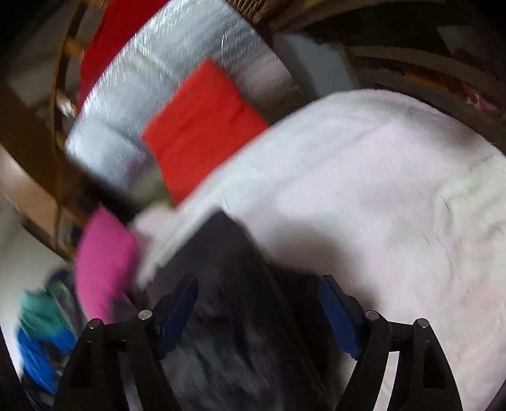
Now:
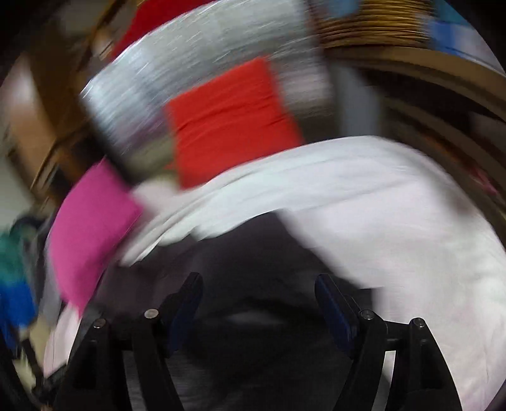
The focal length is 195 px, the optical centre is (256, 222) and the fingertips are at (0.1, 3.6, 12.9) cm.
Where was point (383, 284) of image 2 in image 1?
[379, 259]
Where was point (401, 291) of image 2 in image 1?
[400, 269]
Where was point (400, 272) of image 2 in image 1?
[394, 242]
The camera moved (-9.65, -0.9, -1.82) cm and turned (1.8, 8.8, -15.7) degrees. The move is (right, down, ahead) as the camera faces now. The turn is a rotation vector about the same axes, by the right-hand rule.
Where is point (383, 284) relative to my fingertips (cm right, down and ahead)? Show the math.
In image 1: (379, 259)
Lens distortion: too large to triangulate
Depth ≈ 19.3 cm
Right of the camera ≈ 15.6 cm
Down from the camera ≈ 7.6 cm
Offset = (right, down, depth) - fingertips = (15.6, 7.6, 19.3) - (0.1, 3.6, 12.9) = (15.5, 4.0, 6.4) cm
Between the fingers? no
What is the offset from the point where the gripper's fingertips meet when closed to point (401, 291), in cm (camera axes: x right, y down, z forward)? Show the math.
In image 1: (400, 269)
Lens distortion: too large to triangulate
Depth ≈ 17.6 cm
Right of the camera ≈ 17.7 cm
Down from the camera ≈ 8.4 cm
Offset = (right, down, depth) - fingertips = (17.7, 8.4, 17.6) - (0.1, 3.6, 12.9) = (17.6, 4.8, 4.7) cm
Between the fingers? no
